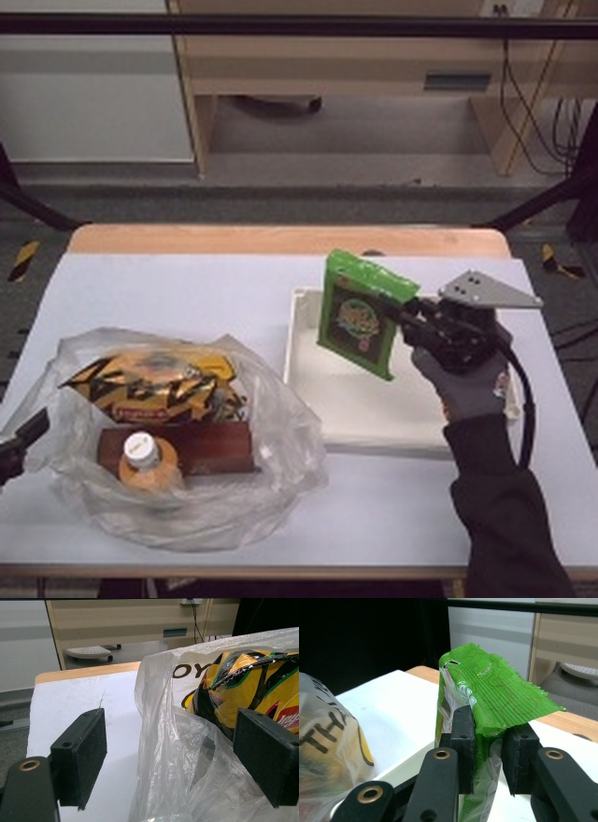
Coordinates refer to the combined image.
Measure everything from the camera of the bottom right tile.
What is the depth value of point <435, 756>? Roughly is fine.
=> I'd say 0.07 m.
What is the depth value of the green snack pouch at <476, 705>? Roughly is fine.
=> I'd say 0.09 m.
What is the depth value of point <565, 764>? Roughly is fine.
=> I'd say 0.06 m.
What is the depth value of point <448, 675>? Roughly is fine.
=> I'd say 0.14 m.
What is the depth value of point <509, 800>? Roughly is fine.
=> I'd say 0.26 m.
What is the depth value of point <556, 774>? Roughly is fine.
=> I'd say 0.06 m.
